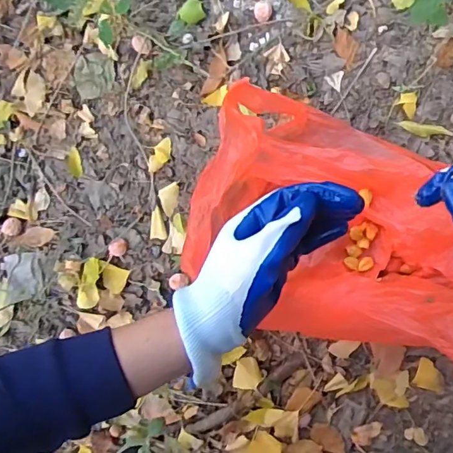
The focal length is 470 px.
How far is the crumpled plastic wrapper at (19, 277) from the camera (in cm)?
61.6
